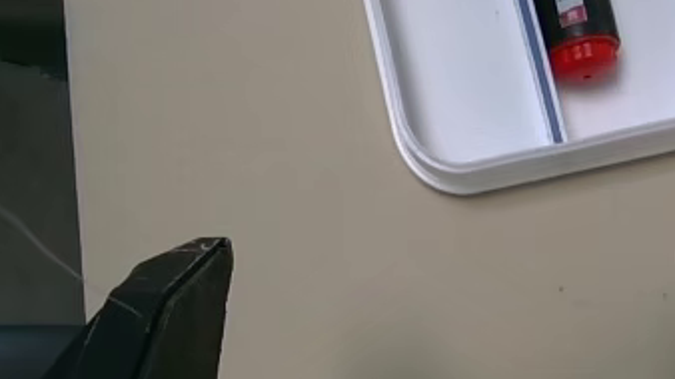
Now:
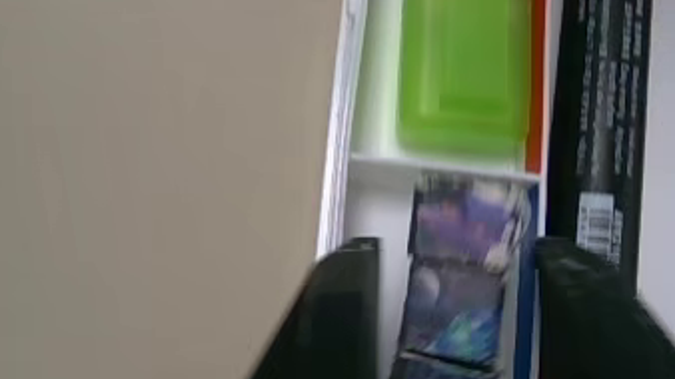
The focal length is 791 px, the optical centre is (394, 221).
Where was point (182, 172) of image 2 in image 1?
[265, 11]
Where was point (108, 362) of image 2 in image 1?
[256, 143]
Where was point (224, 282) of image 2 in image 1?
[315, 70]
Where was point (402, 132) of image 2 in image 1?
out of view
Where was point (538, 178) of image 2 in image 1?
out of view
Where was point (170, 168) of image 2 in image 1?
[257, 11]
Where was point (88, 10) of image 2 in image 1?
out of view
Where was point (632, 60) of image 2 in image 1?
out of view
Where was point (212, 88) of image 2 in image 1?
out of view
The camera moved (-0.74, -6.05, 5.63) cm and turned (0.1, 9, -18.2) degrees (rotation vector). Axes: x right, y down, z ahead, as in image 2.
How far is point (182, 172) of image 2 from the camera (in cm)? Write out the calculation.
Same point in image 1: (265, 11)
Lens distortion: small
Corrected for the turn = (265, 11) rotated by (-0.1, -9, 18.2) degrees = (211, -45)
Shift in y = -45 − 172 = -217 px
Pixels from centre = -45 − 221 = -266 px
Depth = (focal length × move down − pixels from centre × move ahead) / shift = (791 × (-6.05) − (-266) × 5.63) / (-217) = (-4785.55 − (-1497.58)) / (-217) = -3287.97 / (-217) = 15.2 cm
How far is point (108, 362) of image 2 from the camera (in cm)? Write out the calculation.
Same point in image 1: (256, 143)
Lens distortion: small
Corrected for the turn = (256, 143) rotated by (-0.1, -9, 18.2) degrees = (158, 81)
Shift in y = 81 − 362 = -281 px
Pixels from centre = 81 − 221 = -140 px
Depth = (focal length × move down − pixels from centre × move ahead) / shift = (791 × (-6.05) − (-140) × 5.63) / (-281) = (-4785.55 − (-788.2)) / (-281) = -3997.35 / (-281) = 14.2 cm
